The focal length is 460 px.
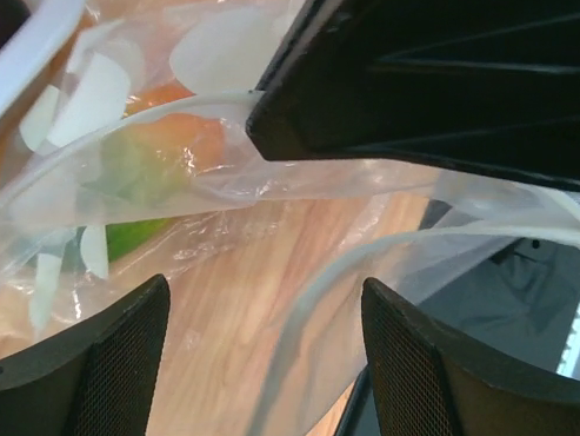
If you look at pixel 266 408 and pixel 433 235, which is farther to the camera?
pixel 433 235

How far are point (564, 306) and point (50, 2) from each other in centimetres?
33.5

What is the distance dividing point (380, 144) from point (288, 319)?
205mm

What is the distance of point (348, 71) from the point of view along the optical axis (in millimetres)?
73

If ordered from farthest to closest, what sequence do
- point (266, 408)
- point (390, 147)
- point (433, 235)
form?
point (433, 235), point (266, 408), point (390, 147)

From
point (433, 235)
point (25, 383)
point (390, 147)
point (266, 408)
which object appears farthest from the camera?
point (433, 235)

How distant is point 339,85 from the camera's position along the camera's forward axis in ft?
0.248

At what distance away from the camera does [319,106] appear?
0.081m

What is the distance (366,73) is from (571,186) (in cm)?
4.0

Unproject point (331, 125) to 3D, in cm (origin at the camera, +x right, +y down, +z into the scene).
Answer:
(0.7, -1.7, 8.5)

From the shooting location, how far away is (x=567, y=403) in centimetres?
4.9

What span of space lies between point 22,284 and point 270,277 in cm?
13.9

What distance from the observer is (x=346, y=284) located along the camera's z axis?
0.286 meters

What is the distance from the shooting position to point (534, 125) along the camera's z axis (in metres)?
0.076

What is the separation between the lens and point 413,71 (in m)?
0.070

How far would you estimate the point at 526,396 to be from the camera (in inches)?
2.30

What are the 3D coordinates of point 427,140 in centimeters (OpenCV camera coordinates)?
(2.5, -1.4, 8.5)

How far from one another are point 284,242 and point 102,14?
167mm

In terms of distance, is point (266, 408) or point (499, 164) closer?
point (499, 164)

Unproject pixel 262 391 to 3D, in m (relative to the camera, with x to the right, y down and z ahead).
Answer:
(-0.016, 0.104, 0.273)

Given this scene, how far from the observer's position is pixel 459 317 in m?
0.296

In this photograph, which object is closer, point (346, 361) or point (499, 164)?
point (499, 164)
